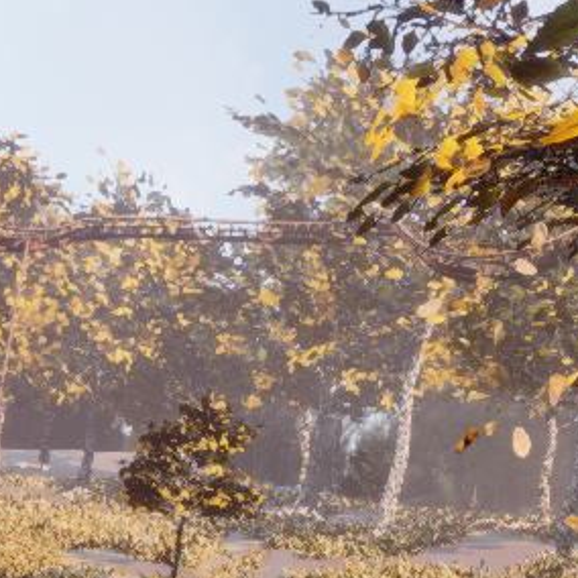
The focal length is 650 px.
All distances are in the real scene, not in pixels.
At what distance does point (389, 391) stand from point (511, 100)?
105ft

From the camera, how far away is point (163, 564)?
96.2ft

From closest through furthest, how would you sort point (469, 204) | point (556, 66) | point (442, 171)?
point (556, 66) → point (442, 171) → point (469, 204)

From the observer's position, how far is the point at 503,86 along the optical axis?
6.40 m

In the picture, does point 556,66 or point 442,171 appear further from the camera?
point 442,171

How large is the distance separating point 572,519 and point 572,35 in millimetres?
5090

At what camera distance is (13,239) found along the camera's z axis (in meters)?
35.4

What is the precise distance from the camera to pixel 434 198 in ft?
159

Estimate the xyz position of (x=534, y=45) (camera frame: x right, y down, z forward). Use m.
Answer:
(1.73, -1.64, 5.06)

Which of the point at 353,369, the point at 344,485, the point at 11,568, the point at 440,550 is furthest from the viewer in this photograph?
the point at 353,369

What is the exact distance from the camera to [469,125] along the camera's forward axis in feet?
155

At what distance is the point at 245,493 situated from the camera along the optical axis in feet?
83.2

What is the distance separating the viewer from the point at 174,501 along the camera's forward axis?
2388cm

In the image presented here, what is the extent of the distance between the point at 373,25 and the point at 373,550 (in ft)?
96.5

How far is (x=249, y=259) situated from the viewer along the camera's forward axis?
2162 inches

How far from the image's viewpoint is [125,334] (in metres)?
79.8

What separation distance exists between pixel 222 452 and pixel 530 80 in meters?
21.3

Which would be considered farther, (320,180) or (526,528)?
(320,180)

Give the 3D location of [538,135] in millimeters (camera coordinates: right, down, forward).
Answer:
(2560, -1487, 7177)

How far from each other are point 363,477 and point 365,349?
37.4ft

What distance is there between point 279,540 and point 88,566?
1314 cm

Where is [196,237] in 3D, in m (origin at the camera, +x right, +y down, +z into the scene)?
(-6.28, -3.09, 45.71)

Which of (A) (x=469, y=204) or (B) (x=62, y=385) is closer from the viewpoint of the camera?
(A) (x=469, y=204)
